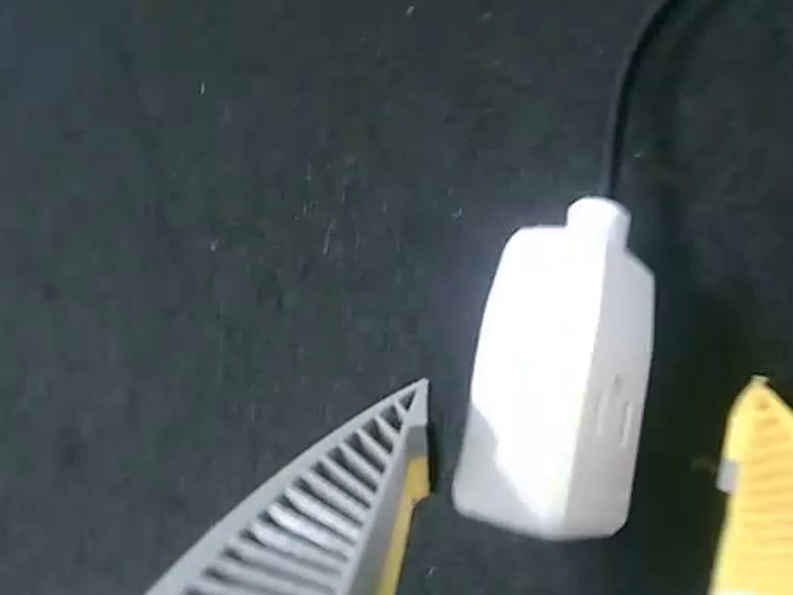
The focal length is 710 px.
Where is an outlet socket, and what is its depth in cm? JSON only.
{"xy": [556, 349], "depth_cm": 11.6}
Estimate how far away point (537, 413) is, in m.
0.12
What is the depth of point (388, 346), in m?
0.17
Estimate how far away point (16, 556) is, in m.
0.20
